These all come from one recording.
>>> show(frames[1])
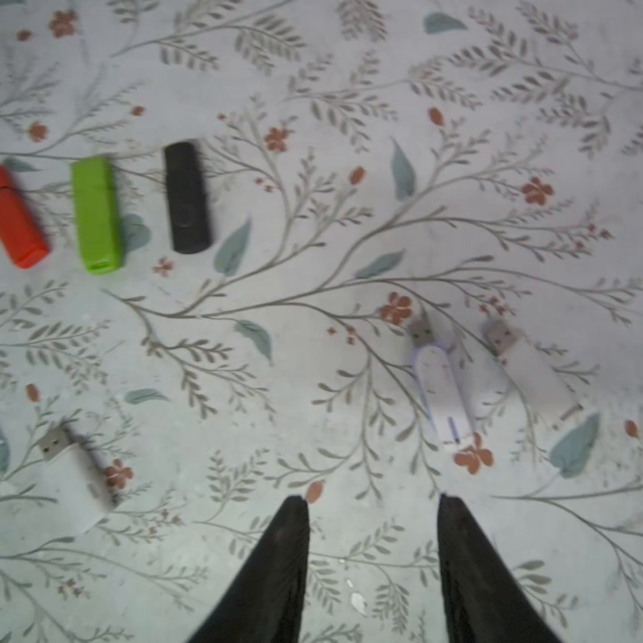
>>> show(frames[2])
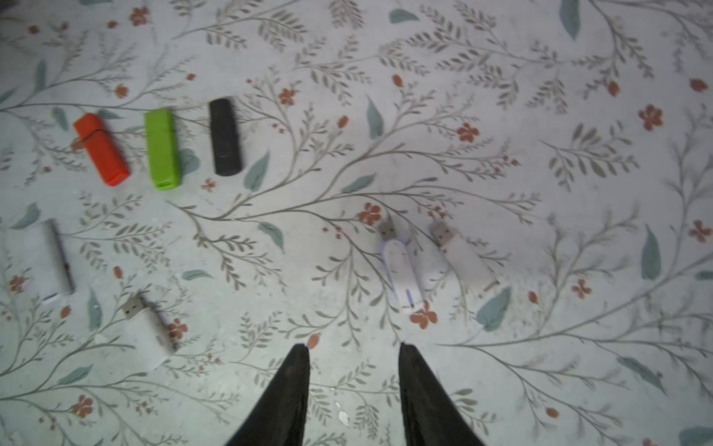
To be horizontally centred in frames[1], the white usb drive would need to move right.
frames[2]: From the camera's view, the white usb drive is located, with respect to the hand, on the left.
